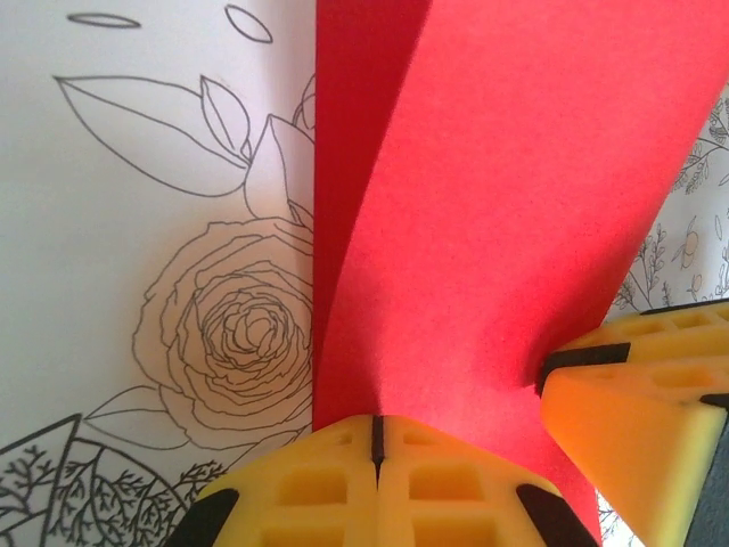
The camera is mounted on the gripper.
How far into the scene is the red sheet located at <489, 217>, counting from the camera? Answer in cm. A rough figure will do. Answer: 9cm
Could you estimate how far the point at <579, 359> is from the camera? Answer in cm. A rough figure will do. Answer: 12cm
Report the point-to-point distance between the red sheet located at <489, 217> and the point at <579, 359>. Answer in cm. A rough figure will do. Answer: 5cm
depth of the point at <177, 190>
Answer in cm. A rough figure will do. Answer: 6cm
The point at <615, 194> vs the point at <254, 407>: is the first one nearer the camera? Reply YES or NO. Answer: NO
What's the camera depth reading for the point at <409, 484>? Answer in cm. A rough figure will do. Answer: 6cm
